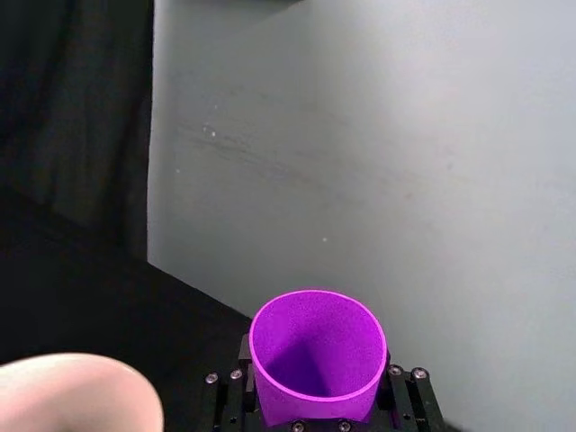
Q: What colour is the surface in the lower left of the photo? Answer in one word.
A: Black
Q: What's the 3D distance pixel (487, 223) to the cup at (317, 355)? Measure in mm. Leave out the unit.
A: 555
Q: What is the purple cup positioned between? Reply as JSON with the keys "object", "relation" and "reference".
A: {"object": "purple cup", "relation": "between", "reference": "gripper jaws"}
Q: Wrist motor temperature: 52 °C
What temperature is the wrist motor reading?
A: 52 °C
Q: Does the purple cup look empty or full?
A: It looks empty
